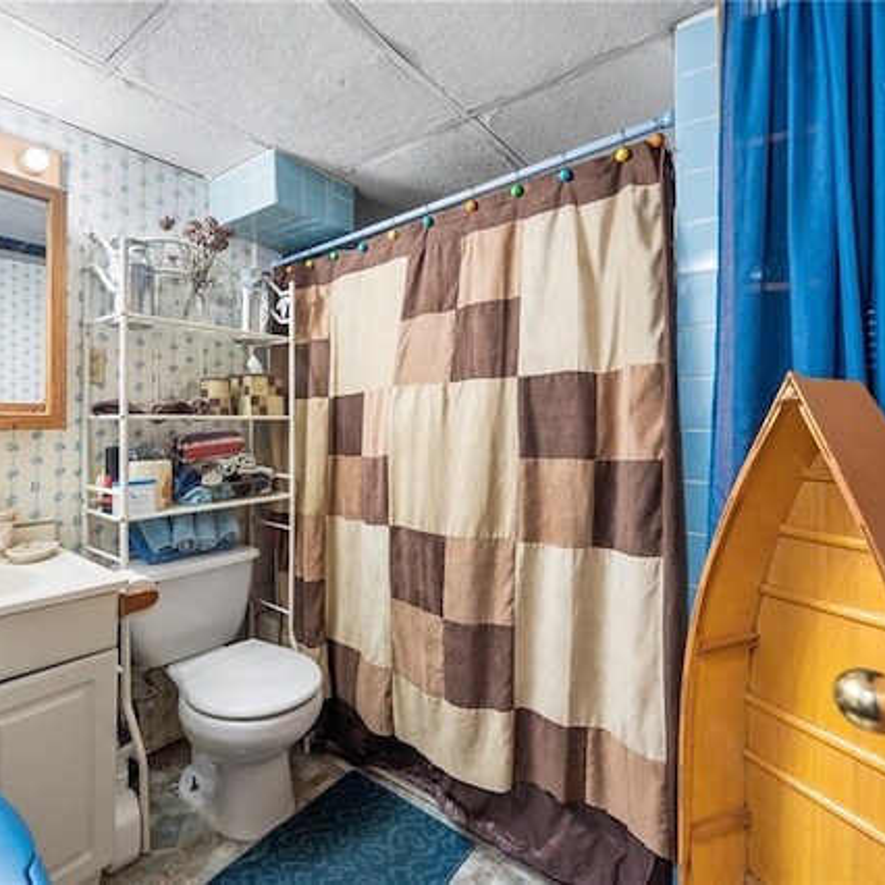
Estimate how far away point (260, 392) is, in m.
2.00
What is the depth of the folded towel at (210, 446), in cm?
186.6
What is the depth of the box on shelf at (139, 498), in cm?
158.5
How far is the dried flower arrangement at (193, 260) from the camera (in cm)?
178.2
